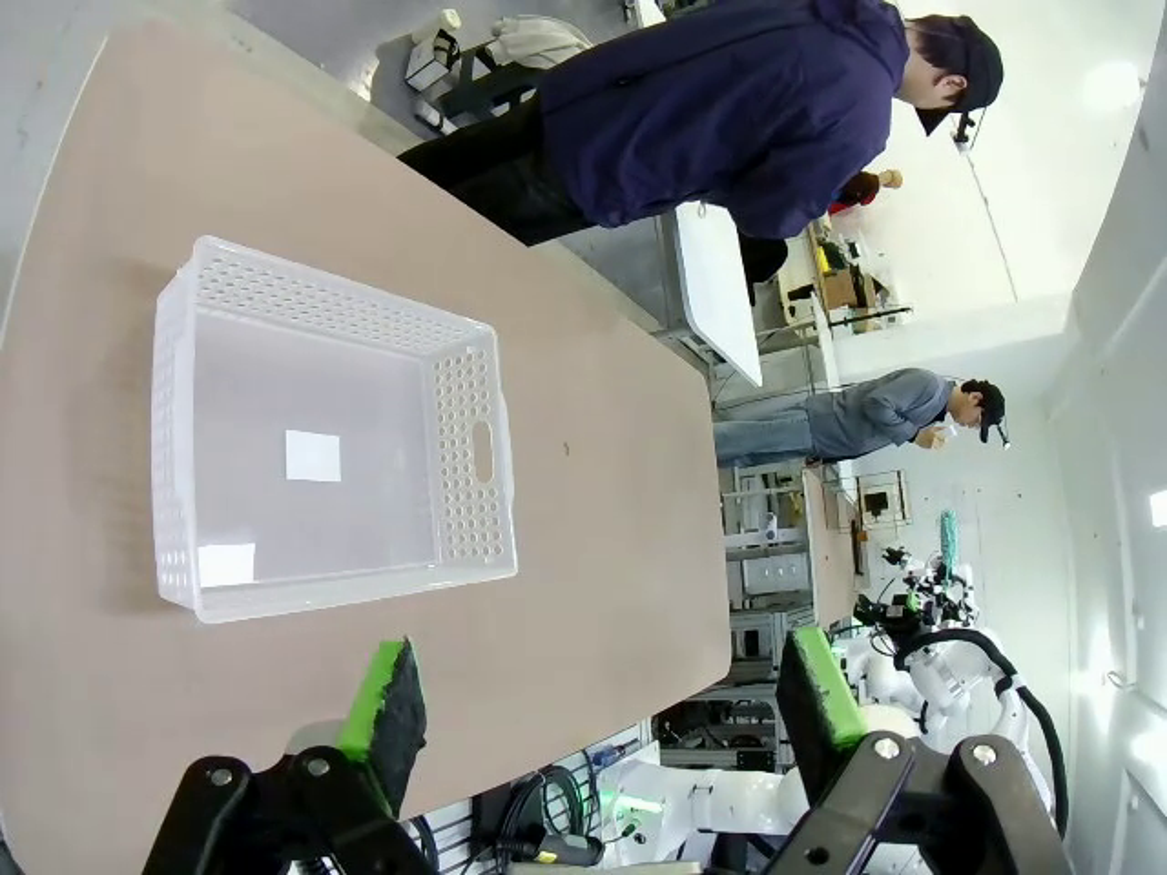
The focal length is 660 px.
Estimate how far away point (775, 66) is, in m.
0.81
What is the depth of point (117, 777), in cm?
27.7
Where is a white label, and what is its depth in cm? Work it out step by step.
Position in the image: (314, 458)
Edges: (312, 432), (312, 480)
Size in the image = 480 - 432 = 48 px
Real size ≈ 3.5 cm
Distance = focal length · real size / size in the image = 660 · 3.5 / 48 = 48.1 cm
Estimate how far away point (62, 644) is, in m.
0.27
